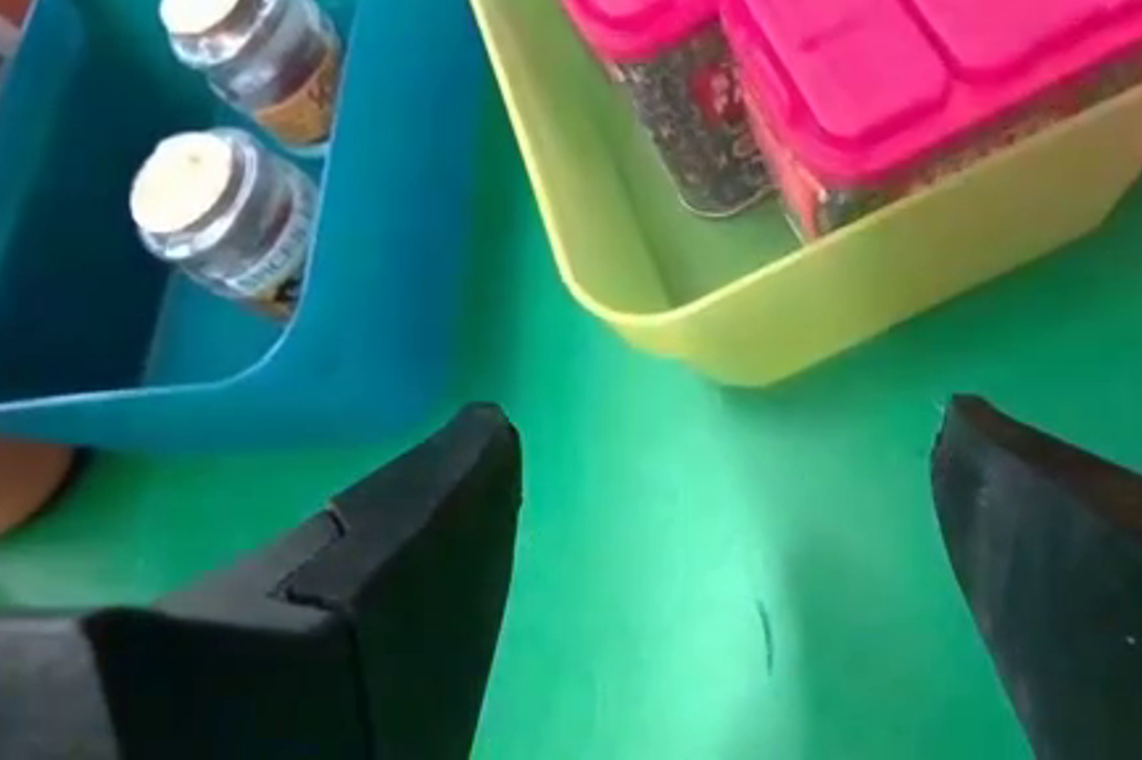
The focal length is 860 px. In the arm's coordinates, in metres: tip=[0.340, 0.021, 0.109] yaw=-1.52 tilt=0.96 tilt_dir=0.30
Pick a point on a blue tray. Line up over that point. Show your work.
Blue tray: at (362, 262)
Going straight down, the gripper lands at: (840, 606)
Error right in the picture ≈ -0.090 m
Error up in the picture ≈ 0.069 m
Picture right, in the arm's axes = (cos(yaw), sin(yaw)) = (cos(-1.52), sin(-1.52)) = (0.051, -0.999)
Picture up, in the arm's axes = (-sin(yaw), cos(yaw)) = (0.999, 0.051)
Move = error right · picture right + error up · picture up = -0.090 · (0.051, -0.999) + 0.069 · (0.999, 0.051) = (0.064, 0.093) m
New position = tip + move = (0.340, 0.021) + (0.064, 0.093) = (0.404, 0.114) m
Distance to move = √(0.064² + 0.093²) = 0.113 m
Lined up already (within 0.02 m)? 0.113 ≥ 0.02, so no
